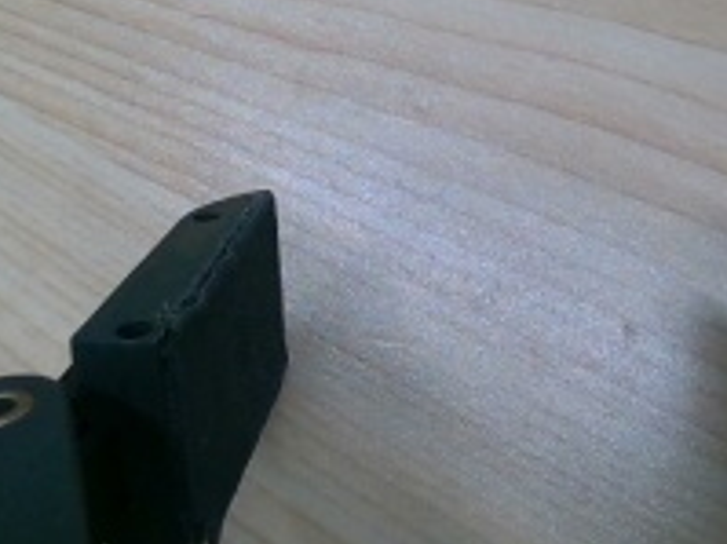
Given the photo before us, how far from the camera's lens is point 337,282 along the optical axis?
11.2cm

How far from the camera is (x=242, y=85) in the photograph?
0.423 ft

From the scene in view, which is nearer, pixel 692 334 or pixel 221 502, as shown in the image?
pixel 221 502

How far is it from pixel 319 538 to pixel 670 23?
0.097 m

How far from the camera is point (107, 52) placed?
5.28 inches

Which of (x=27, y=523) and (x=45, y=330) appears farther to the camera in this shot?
(x=45, y=330)

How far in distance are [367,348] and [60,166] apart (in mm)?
56

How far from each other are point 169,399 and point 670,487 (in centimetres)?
6.3

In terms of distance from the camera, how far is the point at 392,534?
0.320 feet

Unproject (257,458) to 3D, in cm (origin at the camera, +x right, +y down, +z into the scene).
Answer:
(-1.3, 2.3, 10.4)

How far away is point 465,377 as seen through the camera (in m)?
0.105

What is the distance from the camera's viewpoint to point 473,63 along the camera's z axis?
12.7 cm

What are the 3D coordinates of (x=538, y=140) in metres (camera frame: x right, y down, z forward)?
(0.027, -0.020, 0.119)

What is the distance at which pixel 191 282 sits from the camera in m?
0.074

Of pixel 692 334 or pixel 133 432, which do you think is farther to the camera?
pixel 692 334

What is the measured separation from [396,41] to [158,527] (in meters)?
0.087

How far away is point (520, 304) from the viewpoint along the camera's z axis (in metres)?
0.108

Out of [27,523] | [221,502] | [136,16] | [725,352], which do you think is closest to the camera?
[27,523]

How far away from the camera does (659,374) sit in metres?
0.102

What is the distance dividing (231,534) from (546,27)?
0.091 meters

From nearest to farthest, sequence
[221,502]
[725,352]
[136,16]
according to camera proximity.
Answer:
1. [221,502]
2. [725,352]
3. [136,16]

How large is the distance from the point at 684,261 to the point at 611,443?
2.9 cm

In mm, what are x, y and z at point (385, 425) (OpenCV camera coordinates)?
(3, 20, 103)
